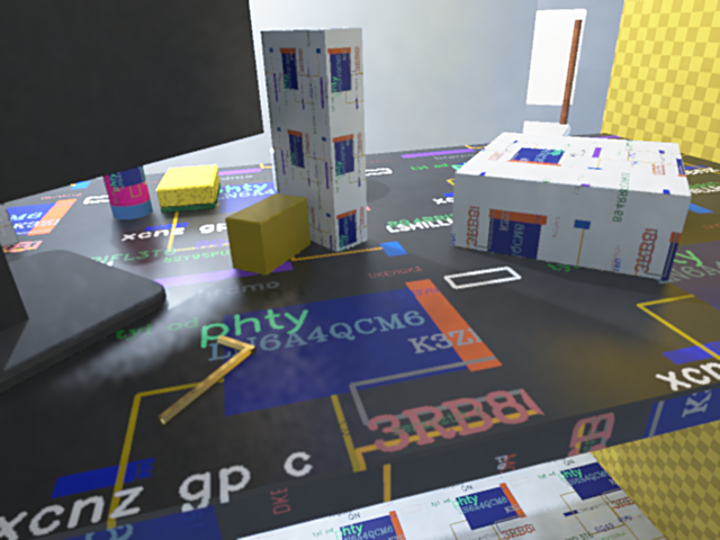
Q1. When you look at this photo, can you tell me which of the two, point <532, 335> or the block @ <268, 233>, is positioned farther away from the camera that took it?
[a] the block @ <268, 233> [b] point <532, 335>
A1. a

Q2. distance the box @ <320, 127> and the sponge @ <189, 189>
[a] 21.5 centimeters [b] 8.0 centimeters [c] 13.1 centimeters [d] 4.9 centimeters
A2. a

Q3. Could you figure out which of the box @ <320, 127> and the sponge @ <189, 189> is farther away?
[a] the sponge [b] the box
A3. a

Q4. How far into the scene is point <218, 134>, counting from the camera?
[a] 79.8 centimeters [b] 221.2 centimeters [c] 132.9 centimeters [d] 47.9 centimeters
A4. d

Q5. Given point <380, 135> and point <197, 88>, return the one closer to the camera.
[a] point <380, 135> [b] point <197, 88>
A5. b

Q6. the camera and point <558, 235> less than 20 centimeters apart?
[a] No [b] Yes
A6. a

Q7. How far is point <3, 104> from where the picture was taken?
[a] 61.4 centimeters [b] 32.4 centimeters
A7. b

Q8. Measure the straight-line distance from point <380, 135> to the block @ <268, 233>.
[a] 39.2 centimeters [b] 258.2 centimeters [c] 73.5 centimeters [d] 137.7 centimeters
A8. c

